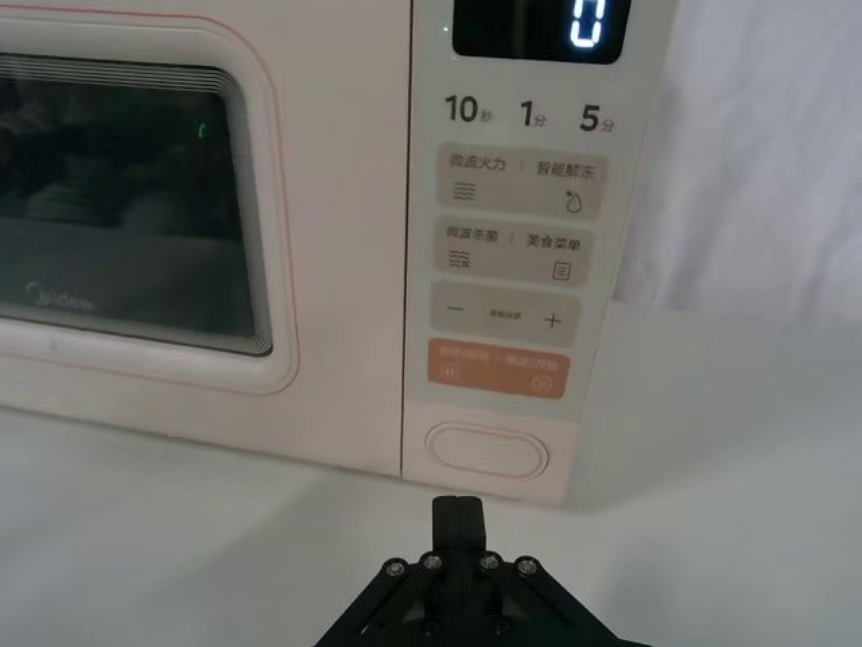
What is the longest dimension of the button? Give it in inches. Round it. Digits only.
2
Estimate depth: the button. Give it in inches. Round it. Digits only.
10
